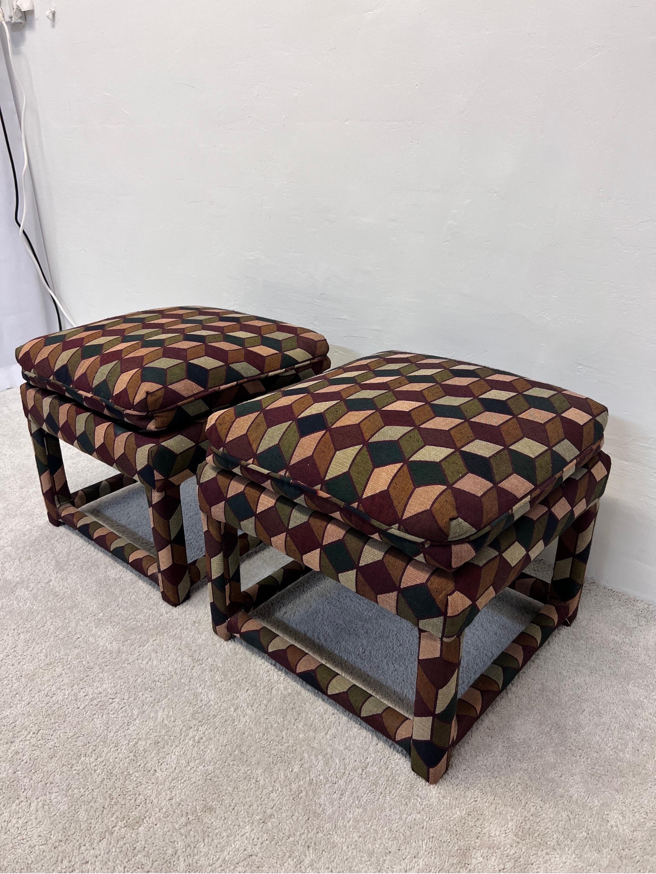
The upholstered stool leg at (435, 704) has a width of 0.06 m.
